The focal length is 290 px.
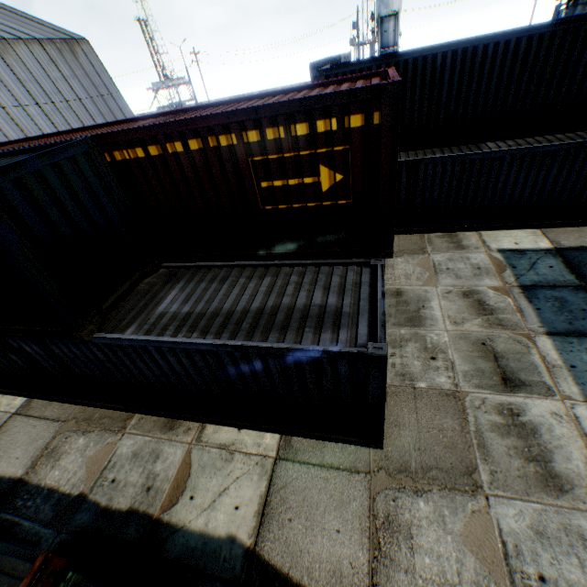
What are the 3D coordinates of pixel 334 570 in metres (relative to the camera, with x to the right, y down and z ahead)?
(0.66, 4.50, 4.78)

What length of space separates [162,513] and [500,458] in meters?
6.66

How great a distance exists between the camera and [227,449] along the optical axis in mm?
6594

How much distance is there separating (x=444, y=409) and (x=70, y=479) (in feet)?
28.1

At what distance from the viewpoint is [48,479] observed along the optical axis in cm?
677

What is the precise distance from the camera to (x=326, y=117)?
475 cm

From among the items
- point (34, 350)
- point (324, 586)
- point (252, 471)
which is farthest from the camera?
point (34, 350)

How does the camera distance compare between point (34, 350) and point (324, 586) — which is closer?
point (324, 586)

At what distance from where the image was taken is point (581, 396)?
620 cm

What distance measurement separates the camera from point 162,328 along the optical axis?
5723 mm

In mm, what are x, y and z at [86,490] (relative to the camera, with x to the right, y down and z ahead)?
(-4528, 4307, 6426)

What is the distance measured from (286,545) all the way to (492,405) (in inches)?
197

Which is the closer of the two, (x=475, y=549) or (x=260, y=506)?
(x=475, y=549)

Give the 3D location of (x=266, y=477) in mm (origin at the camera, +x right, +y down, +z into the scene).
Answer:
(-555, 3772, 6020)

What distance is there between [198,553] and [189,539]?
305 mm

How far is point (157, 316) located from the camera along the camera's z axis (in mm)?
6027

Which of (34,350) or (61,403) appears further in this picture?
(61,403)

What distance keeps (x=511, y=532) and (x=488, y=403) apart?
2.34 m

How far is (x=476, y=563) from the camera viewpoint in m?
4.56

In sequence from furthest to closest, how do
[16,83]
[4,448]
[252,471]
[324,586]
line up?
[16,83] → [4,448] → [252,471] → [324,586]

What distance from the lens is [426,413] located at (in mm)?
6480

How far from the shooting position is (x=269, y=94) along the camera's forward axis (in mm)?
6797

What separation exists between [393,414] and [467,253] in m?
7.10
